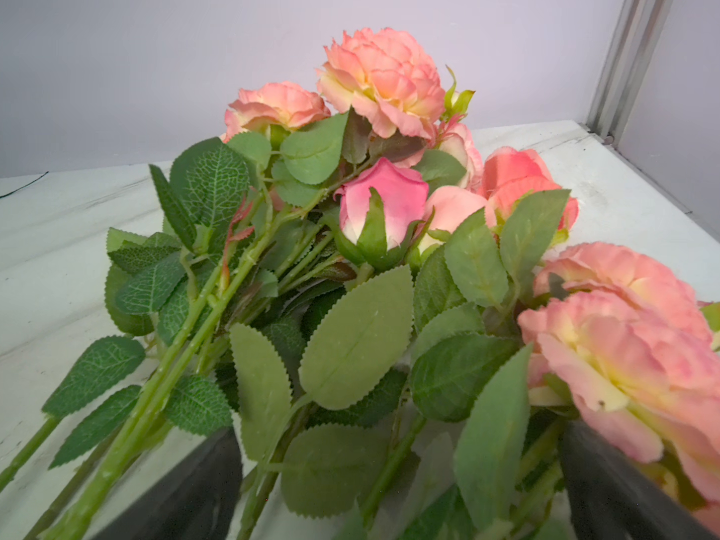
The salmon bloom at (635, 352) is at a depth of 93 millimetres.
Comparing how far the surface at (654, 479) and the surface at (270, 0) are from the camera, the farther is the surface at (270, 0).
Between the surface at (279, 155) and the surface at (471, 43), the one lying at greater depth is the surface at (471, 43).
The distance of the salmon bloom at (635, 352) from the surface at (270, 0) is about 396 millimetres.
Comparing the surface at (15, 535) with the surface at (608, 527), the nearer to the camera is the surface at (608, 527).
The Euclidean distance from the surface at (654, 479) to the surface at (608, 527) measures 34 millimetres.
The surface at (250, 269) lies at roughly 173 millimetres from the camera.
